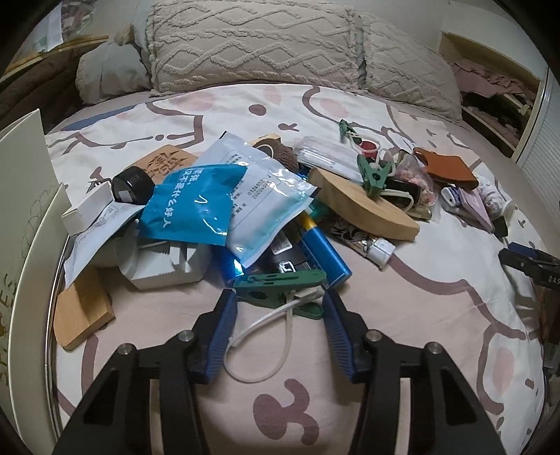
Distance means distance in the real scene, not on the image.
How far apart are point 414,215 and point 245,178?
15.4 cm

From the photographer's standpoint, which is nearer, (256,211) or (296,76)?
(256,211)

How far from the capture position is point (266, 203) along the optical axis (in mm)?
131

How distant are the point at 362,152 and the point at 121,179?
251 millimetres

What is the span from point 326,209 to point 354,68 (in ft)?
2.392

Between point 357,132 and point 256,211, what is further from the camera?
point 357,132

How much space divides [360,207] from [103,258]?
0.166 meters

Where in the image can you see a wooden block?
(82, 308)

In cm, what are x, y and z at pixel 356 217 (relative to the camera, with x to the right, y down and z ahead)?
(5.0, -1.4, 12.9)

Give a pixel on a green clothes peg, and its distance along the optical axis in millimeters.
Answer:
(280,285), 111 millimeters

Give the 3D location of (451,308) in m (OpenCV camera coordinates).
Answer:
(0.126, 0.050, 0.112)

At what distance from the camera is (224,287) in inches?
4.88

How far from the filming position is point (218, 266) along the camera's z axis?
5.11 inches

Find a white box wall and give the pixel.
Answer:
(24, 196)

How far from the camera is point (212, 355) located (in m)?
0.072

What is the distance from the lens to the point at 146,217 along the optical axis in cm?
11.6

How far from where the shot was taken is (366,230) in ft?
0.441

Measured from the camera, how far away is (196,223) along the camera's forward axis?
112 mm

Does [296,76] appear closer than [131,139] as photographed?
No

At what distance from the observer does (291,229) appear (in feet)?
0.459
